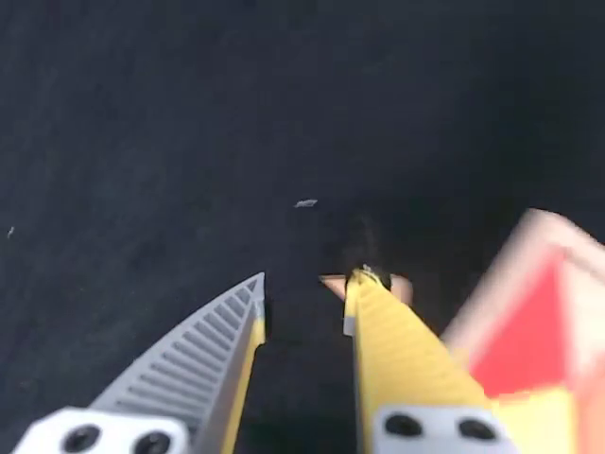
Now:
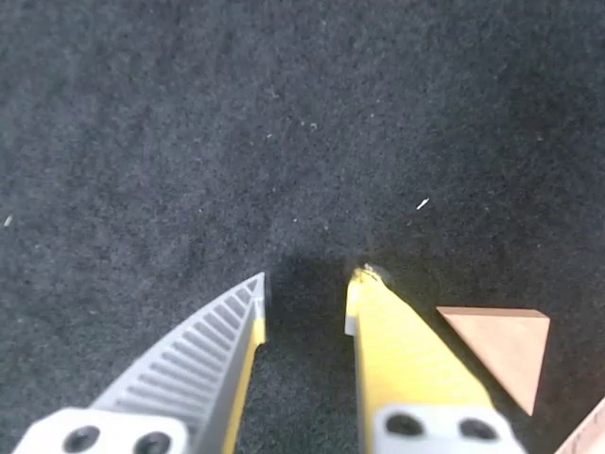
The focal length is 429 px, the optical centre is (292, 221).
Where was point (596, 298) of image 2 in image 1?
[445, 272]
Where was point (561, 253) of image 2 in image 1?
[414, 240]
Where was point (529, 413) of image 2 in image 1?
hidden
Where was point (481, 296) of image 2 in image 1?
hidden
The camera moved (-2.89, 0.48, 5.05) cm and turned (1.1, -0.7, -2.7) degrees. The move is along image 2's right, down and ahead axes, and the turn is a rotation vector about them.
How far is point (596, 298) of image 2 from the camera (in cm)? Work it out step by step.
Match in image 1: (445, 272)
Lens distortion: small
Corrected for the turn = (445, 272) rotated by (-1.1, 0.7, 2.7) degrees = (449, 288)
Disparity in x = 449 - 596 = -147 px
Pixels from centre = 449 - 292 = 157 px
Depth = (focal length * move right - pixels from centre * move ahead) / disparity = (429 * (-2.89) - 157 * 5.05) / (-147) = (-1239.81 - 792.85) / (-147) = -2032.66 / (-147) = 13.8 cm
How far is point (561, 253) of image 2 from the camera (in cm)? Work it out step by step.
Match in image 1: (414, 240)
Lens distortion: small
Corrected for the turn = (414, 240) rotated by (-1.1, 0.7, 2.7) degrees = (419, 254)
Disparity in x = 419 - 561 = -142 px
Pixels from centre = 419 - 292 = 127 px
Depth = (focal length * move right - pixels from centre * move ahead) / disparity = (429 * (-2.89) - 127 * 5.05) / (-142) = (-1239.81 - 641.35) / (-142) = -1881.16 / (-142) = 13.2 cm
